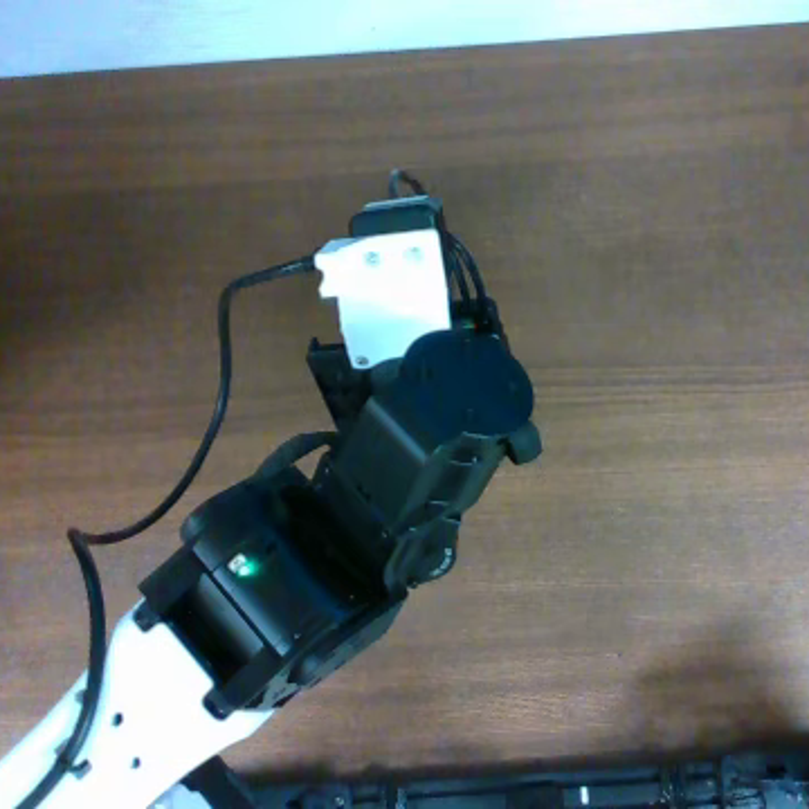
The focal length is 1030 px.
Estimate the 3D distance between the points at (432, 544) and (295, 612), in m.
0.075
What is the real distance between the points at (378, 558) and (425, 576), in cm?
5.0
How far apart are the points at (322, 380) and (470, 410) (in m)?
0.157
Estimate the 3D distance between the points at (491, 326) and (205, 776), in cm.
39.3
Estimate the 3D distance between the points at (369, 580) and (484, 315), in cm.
14.8
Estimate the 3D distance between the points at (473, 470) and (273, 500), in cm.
8.6
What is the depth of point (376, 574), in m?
0.431
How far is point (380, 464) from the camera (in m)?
0.397
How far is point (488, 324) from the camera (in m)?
0.507
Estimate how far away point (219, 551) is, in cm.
40.6
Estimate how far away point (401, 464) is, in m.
0.389
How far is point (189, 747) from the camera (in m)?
0.392
